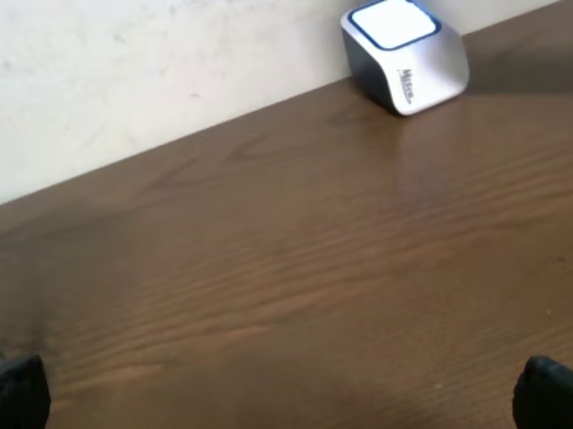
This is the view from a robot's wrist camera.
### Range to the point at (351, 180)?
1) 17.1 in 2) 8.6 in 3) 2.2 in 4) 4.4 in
1

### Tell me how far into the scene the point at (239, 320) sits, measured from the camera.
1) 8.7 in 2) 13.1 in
2

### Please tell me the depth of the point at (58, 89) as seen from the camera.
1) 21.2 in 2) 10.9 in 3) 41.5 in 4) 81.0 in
1

